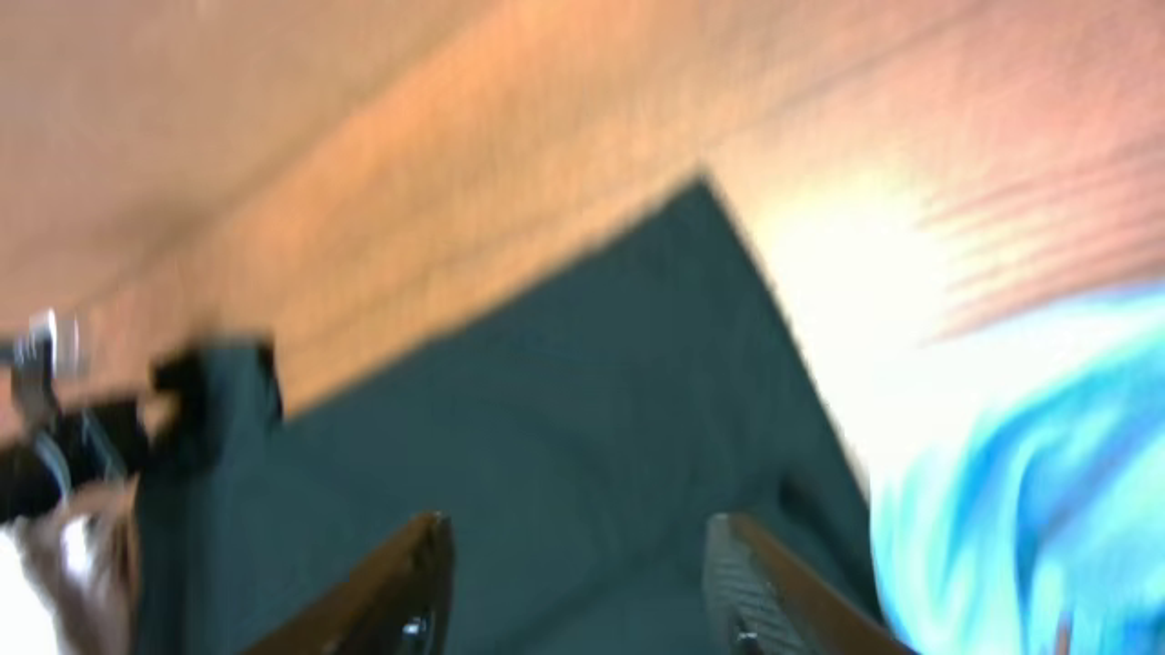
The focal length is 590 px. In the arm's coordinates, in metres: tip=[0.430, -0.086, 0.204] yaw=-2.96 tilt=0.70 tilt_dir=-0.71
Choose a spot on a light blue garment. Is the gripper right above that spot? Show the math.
Light blue garment: at (1016, 493)
Spot straight below the gripper: (786, 438)
Error right in the picture ≈ 0.088 m
Error up in the picture ≈ -0.016 m
Picture right, in the arm's axes = (cos(yaw), sin(yaw)) = (cos(-2.96), sin(-2.96)) = (-0.984, -0.181)
Picture up, in the arm's axes = (-sin(yaw), cos(yaw)) = (0.181, -0.984)
Move = error right × picture right + error up × picture up = 0.088 × (-0.984, -0.181) + (-0.016) × (0.181, -0.984) = (-0.089, 0.000) m
Goal = tip + move = (0.430, -0.086) + (-0.089, 0.000) = (0.341, -0.086) m
Distance to move = √((-0.089)² + 0.000²) = 0.089 m
Lined up (within 0.02 m)? 0.089 ≥ 0.02, so no
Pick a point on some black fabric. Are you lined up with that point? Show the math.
Black fabric: at (608, 417)
Spot straight below the gripper: (786, 438)
Error right in the picture ≈ -0.095 m
Error up in the picture ≈ 0.007 m
Picture right, in the arm's axes = (cos(yaw), sin(yaw)) = (cos(-2.96), sin(-2.96)) = (-0.984, -0.181)
Picture up, in the arm's axes = (-sin(yaw), cos(yaw)) = (0.181, -0.984)
Move = error right × picture right + error up × picture up = -0.095 × (-0.984, -0.181) + 0.007 × (0.181, -0.984) = (0.095, 0.010) m
Goal = tip + move = (0.430, -0.086) + (0.095, 0.010) = (0.525, -0.076) m
Distance to move = √(0.095² + 0.010²) = 0.096 m
Lined up (within 0.02 m)? 0.096 ≥ 0.02, so no
